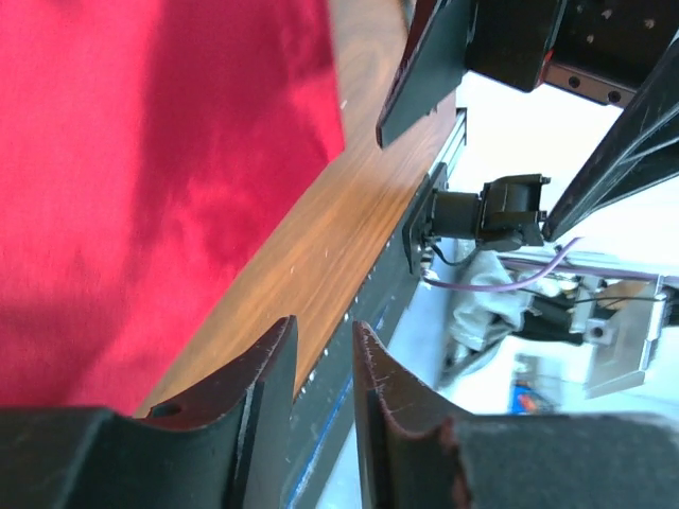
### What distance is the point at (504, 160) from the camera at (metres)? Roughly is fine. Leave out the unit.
0.78

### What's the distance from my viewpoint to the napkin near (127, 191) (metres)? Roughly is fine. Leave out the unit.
0.15

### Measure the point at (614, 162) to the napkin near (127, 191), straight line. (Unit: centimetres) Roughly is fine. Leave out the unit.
18

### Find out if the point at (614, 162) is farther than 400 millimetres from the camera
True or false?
false

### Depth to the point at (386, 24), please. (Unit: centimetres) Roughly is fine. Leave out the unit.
37

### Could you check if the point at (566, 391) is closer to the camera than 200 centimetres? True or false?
false

